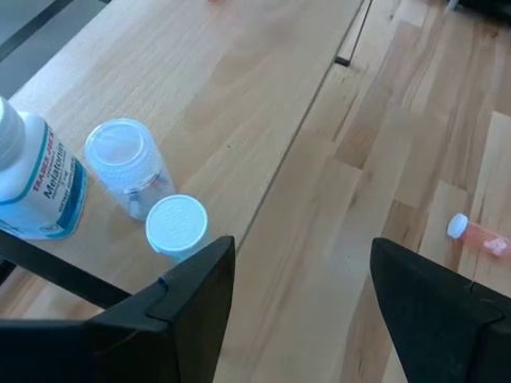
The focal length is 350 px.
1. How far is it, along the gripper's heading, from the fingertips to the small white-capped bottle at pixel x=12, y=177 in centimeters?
4.8 centimetres
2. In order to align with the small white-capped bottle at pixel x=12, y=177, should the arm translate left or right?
left
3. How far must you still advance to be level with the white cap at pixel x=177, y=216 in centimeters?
4.0 centimetres
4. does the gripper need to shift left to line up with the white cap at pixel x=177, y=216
yes
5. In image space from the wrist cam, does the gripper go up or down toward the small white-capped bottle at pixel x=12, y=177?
up
